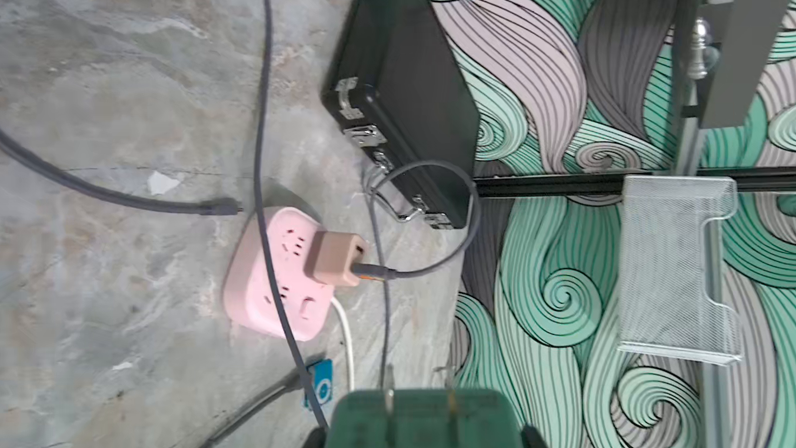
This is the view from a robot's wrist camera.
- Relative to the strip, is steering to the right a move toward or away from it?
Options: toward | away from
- away from
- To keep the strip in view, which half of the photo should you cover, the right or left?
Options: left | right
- right
